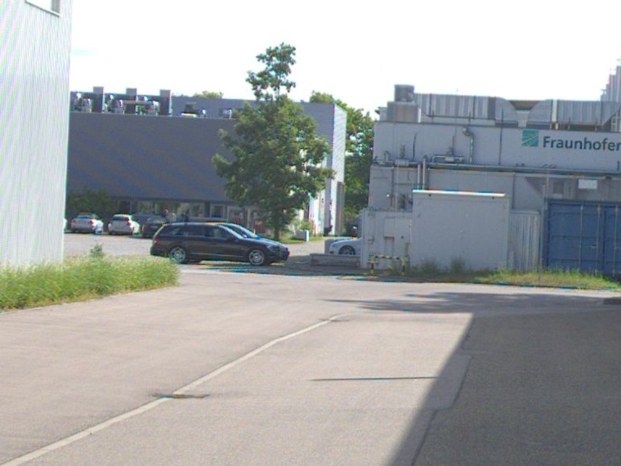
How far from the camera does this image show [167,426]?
21692 millimetres

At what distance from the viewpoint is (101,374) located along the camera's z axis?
27822 millimetres

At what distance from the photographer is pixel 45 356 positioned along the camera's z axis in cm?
2990

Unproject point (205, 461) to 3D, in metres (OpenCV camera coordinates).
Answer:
(-0.68, 1.47, 18.23)

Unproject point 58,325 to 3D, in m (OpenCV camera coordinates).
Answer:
(-3.33, 1.21, 37.16)

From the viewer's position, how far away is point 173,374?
2872 cm

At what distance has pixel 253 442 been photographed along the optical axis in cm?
1990

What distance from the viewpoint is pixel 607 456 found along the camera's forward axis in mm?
18845

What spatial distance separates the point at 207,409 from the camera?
23845mm

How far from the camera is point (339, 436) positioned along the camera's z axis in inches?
807

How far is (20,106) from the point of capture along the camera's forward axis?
5341cm
